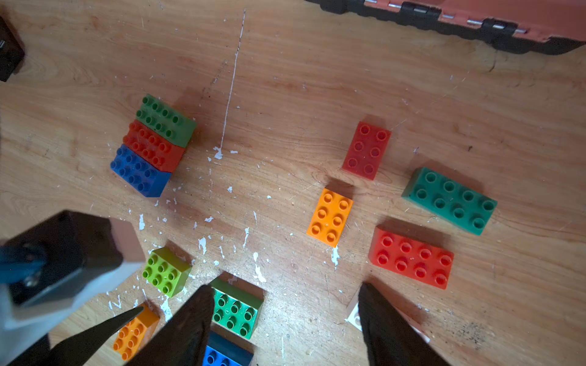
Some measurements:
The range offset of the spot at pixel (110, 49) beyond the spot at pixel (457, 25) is 0.127 metres.
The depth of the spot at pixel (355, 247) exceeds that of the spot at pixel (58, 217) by 0.091 metres.
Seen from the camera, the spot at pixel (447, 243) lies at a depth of 0.198 metres.
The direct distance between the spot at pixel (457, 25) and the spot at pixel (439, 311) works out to 0.248 metres.
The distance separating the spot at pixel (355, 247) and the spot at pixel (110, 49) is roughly 0.434 metres.
